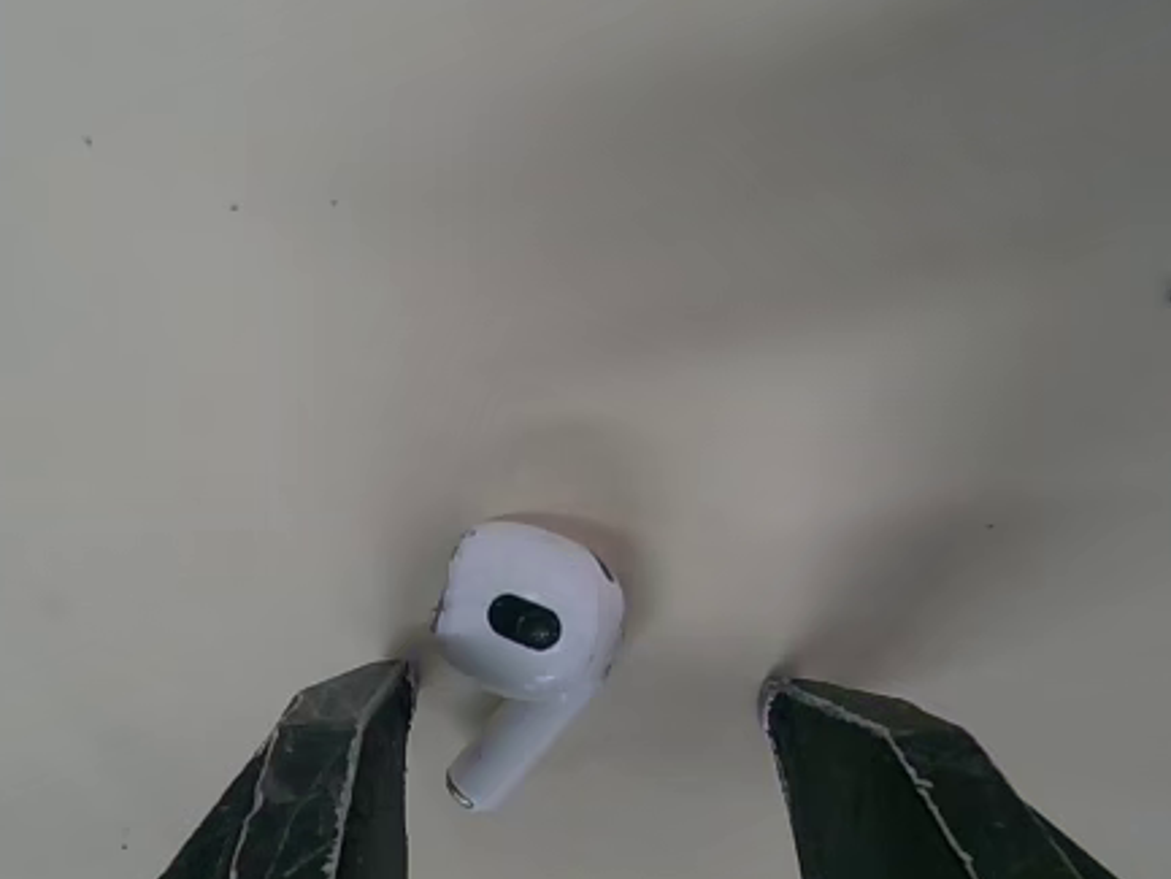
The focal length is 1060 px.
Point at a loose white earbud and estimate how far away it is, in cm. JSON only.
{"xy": [528, 626], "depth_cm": 9.9}
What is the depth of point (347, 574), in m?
0.11
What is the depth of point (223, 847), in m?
0.07
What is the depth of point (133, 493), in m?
0.11
